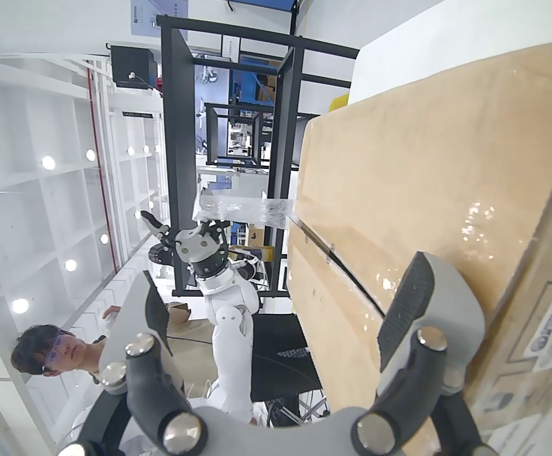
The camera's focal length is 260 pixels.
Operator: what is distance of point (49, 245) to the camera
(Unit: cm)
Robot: It's roughly 406.5 cm from the lens.
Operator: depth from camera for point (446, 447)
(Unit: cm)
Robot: Roughly 6.2 cm.
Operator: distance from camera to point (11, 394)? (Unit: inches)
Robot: Roughly 113.8 in.
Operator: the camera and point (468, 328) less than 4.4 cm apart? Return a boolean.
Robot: false
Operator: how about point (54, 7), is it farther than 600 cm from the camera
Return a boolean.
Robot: false
